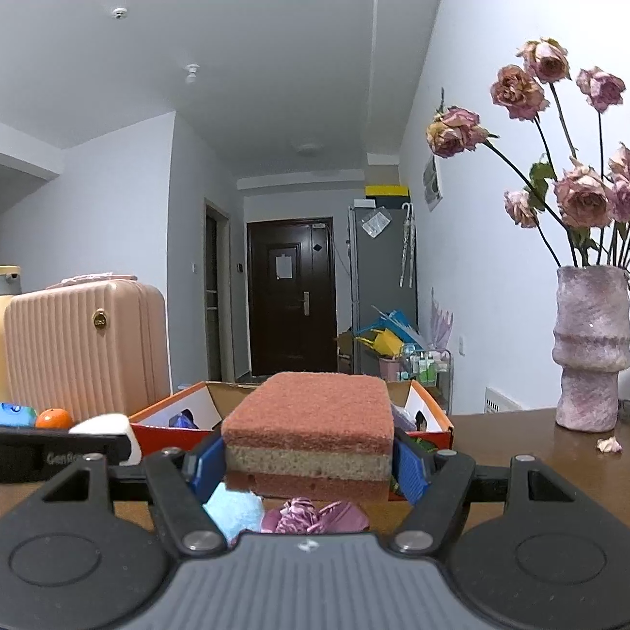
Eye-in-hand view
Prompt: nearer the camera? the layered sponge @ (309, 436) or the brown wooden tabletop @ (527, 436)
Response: the layered sponge

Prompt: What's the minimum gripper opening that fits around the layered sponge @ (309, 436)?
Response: ~5.7 centimeters

